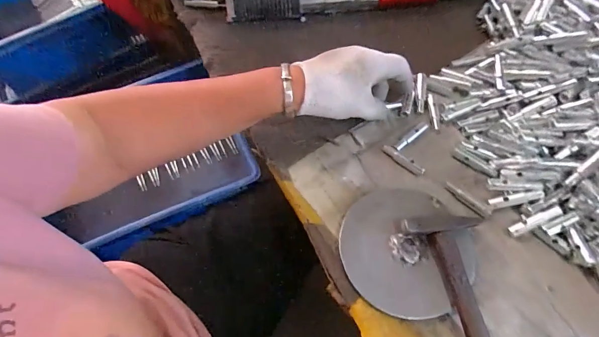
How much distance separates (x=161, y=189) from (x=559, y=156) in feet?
2.239

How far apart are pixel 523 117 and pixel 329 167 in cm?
22.5

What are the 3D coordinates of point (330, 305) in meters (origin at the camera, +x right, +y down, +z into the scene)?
(0.043, 0.191, 0.501)

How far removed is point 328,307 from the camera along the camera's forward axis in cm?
50.1

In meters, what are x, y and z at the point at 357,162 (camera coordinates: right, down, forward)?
(0.067, -0.007, 0.412)

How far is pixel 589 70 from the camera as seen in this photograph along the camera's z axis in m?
0.392

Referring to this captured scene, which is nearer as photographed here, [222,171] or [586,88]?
[586,88]

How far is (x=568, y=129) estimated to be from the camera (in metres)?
0.380

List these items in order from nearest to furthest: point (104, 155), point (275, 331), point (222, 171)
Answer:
point (104, 155), point (275, 331), point (222, 171)

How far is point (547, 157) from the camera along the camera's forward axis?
1.223ft

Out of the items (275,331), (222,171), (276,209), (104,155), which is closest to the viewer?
(104,155)

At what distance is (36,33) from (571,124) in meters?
0.995

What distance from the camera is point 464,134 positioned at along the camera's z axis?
41.6 cm

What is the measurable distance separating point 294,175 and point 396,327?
18.0 cm

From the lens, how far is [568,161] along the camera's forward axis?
0.363 m

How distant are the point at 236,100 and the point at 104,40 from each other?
631 mm

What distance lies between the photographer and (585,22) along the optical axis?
1.365 feet

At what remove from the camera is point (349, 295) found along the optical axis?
1.120 ft

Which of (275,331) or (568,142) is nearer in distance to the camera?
(568,142)

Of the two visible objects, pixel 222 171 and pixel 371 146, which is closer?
pixel 371 146

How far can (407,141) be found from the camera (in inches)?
16.38

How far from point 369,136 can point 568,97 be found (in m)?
0.219

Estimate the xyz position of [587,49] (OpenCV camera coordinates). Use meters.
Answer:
(0.320, -0.132, 0.399)
